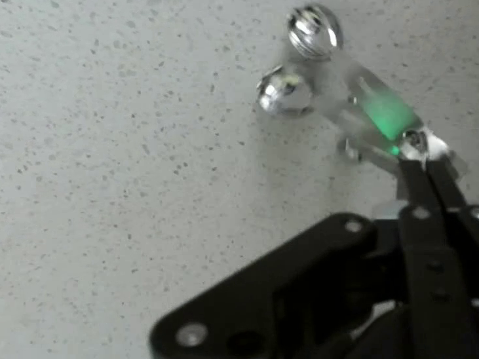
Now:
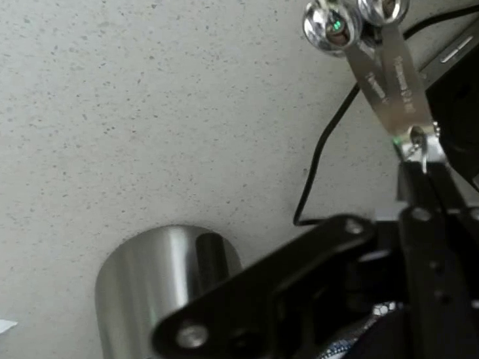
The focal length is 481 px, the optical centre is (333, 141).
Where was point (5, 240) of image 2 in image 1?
[66, 338]
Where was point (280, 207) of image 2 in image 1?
hidden
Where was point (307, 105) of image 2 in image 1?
[467, 114]
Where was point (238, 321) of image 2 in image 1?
on the gripper
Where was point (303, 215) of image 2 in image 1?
out of view
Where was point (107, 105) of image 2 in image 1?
[174, 128]
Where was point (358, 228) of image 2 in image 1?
on the gripper
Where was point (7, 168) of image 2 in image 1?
[56, 229]
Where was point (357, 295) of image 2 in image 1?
on the gripper
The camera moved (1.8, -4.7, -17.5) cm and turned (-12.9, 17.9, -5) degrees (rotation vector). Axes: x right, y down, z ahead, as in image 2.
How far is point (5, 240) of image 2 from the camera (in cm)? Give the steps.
In image 1: (66, 338)
Lens distortion: small
Without the rotation = (66, 338) rotated by (12.9, -17.9, 5) degrees = (-167, 220)
Parallax in x = -167 - 5 = -172 px
Pixels from centre = -167 - 333 = -500 px
Depth = (focal length · move right - pixels from centre · move ahead) / parallax = (481 · 1.8 - (-500) · (-17.5)) / (-172) = (865.8 - 8750) / (-172) = -7884.2 / (-172) = 45.8 cm
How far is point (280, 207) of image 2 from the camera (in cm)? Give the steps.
In image 1: hidden, so can't triangulate
Estimated depth ≈ 56.5 cm
